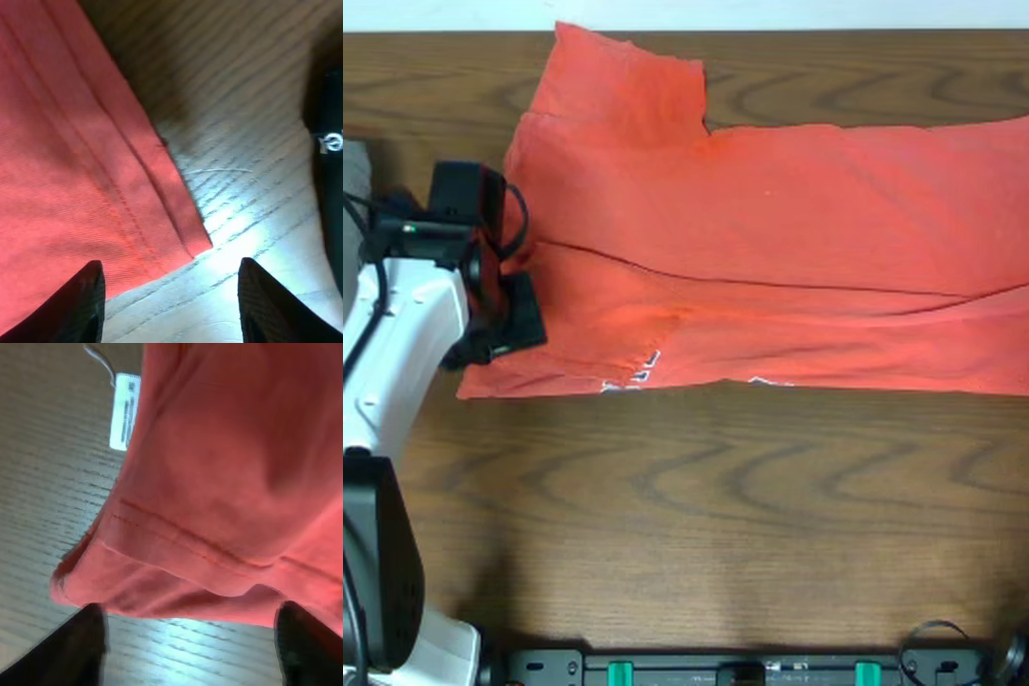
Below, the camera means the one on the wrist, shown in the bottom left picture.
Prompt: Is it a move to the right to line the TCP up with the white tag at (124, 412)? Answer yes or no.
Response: no

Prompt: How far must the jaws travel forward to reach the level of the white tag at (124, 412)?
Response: The white tag at (124, 412) is 75 mm ahead.

